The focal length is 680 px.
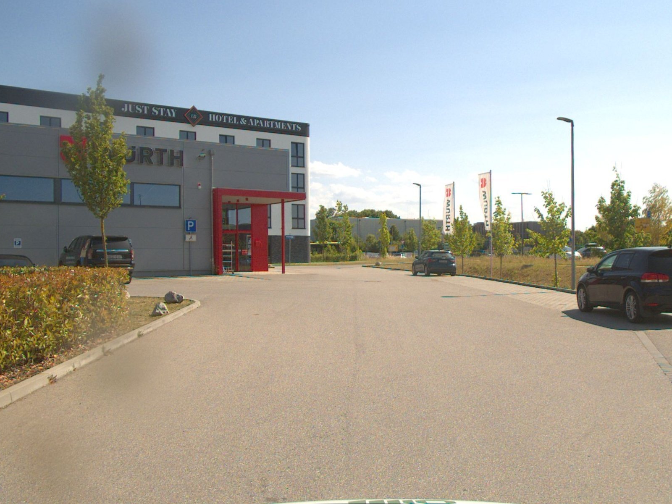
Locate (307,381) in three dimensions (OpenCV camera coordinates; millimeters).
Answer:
(-325, 1403, 7723)

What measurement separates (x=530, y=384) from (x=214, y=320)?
8.38 metres

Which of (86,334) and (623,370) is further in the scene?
(86,334)

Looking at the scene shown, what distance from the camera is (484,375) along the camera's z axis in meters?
8.03

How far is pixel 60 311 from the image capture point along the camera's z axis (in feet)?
29.2

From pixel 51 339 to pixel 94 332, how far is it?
1.90 meters

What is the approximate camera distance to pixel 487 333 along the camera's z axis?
38.9ft

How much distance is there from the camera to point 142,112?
211 feet

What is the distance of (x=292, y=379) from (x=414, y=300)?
11.8 m

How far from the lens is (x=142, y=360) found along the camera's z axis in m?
9.32

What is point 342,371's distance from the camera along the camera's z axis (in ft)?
27.7

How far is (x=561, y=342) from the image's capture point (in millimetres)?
10789

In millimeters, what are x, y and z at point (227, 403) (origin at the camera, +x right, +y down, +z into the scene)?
(-1074, 1433, 6794)

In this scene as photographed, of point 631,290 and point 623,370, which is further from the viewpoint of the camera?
point 631,290

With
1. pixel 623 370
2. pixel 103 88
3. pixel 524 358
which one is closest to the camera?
pixel 623 370

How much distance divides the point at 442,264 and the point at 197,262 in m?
13.2

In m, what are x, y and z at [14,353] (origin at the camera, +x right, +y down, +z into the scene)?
(-3.48, 1.05, 7.52)

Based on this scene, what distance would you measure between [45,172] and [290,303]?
1855 centimetres

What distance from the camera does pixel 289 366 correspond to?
8743 millimetres

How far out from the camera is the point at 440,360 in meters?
9.01

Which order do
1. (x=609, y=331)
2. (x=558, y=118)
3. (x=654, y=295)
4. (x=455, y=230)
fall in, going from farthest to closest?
(x=455, y=230) → (x=558, y=118) → (x=654, y=295) → (x=609, y=331)

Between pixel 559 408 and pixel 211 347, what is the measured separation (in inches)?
227

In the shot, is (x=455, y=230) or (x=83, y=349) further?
(x=455, y=230)
